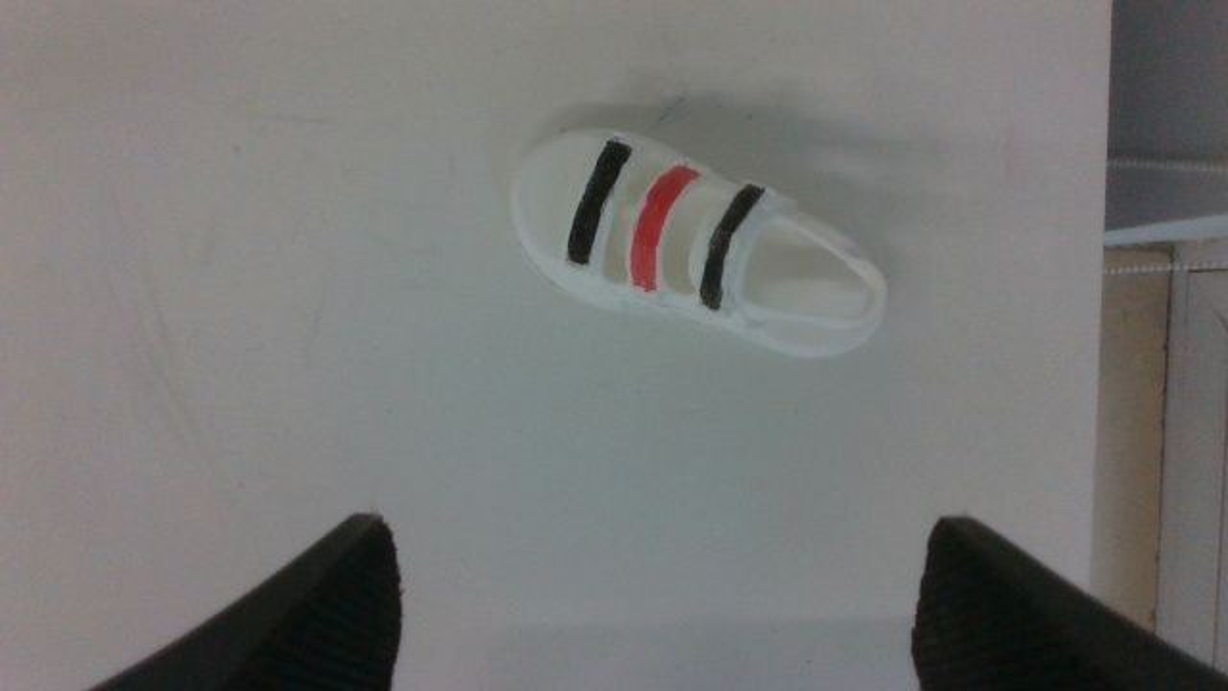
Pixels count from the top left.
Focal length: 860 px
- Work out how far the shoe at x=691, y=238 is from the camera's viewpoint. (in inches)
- Its depth is about 10.1 inches.
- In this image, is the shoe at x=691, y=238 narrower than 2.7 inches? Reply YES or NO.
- YES
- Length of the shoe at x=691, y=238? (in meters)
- Looks like 0.129 meters.
